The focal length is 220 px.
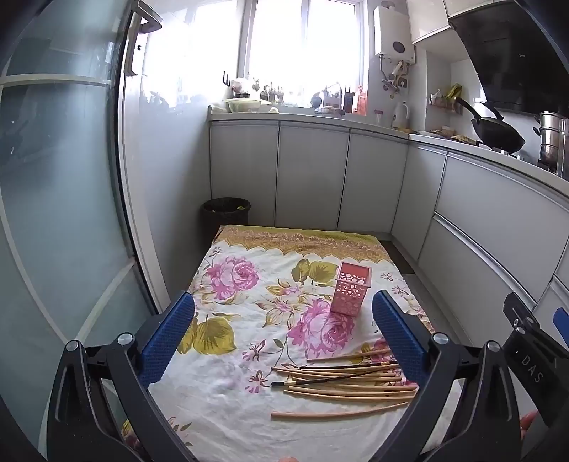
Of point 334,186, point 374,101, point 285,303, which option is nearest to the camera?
point 285,303

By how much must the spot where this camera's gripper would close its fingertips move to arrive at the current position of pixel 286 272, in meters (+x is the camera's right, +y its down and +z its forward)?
(0.005, 0.077, 0.479)

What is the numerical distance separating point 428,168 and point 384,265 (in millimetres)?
705

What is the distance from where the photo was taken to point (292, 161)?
3.942 ft

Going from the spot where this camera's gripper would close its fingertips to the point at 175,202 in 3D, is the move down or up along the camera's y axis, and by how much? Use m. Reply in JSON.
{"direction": "up", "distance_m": 0.157}

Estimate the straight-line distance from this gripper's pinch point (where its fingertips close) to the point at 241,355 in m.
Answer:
0.32

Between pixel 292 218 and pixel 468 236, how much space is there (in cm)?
99.9

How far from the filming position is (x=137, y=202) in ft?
1.26

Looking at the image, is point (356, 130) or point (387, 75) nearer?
point (356, 130)

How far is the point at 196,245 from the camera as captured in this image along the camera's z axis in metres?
1.07

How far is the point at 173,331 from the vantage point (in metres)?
0.08

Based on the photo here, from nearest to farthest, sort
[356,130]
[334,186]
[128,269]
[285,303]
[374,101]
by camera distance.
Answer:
[128,269]
[285,303]
[356,130]
[334,186]
[374,101]

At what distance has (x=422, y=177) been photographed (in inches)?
40.16

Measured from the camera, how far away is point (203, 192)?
1135mm

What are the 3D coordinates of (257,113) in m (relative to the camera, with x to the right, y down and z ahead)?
(-0.148, -0.645, 1.065)

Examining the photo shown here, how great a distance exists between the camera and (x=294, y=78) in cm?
150.2

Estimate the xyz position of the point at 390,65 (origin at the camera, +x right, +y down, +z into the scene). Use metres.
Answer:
(0.883, -1.392, 1.273)

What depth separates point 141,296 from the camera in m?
0.43

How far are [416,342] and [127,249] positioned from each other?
49.2cm

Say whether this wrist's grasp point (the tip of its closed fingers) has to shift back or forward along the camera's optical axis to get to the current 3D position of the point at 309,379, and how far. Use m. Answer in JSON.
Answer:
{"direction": "forward", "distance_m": 0.192}

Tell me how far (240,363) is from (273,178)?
3.467 ft

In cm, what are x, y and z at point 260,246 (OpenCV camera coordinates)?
(-7.9, 4.4, 71.4)

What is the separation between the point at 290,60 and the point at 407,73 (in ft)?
3.32

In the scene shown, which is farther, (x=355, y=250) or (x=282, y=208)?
(x=282, y=208)

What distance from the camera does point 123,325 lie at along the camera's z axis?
34.4cm

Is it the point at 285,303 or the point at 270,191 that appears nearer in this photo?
the point at 285,303

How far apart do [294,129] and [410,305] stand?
1027 mm
